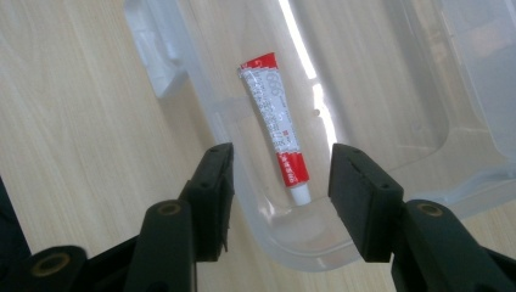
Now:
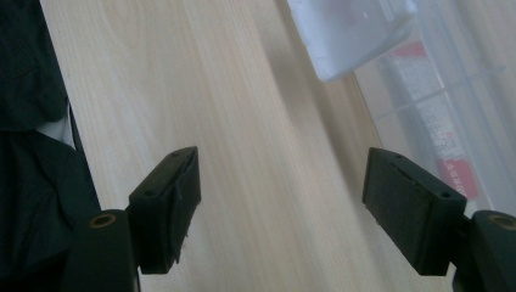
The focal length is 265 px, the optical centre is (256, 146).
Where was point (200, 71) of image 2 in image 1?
[89, 82]
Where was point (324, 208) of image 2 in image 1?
hidden
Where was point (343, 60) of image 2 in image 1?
[168, 83]
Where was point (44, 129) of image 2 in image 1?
out of view
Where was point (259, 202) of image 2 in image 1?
[144, 189]
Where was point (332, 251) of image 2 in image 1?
hidden
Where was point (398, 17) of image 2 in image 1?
[174, 61]
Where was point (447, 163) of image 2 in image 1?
[282, 156]
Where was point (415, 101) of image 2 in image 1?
[261, 106]
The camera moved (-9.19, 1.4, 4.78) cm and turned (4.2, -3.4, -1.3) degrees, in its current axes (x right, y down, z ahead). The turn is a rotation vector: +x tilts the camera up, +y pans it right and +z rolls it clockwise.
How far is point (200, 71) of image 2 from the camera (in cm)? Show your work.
Match in image 1: (89, 82)
Lens distortion: small
Without the rotation = (89, 82) rotated by (-4.2, 3.4, 1.3) degrees = (114, 101)
Shift in x = 114 − 200 = -86 px
Pixels from centre = 114 − 256 = -142 px
Depth = (focal length × move right − pixels from centre × move ahead) ÷ shift = (265 × (-9.19) − (-142) × 4.78) ÷ (-86) = (-2435.35 − (-678.76)) ÷ (-86) = -1756.59 ÷ (-86) = 20.4 cm
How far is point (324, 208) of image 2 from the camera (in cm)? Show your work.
Match in image 1: hidden, so can't triangulate
Depth ≈ 19.3 cm
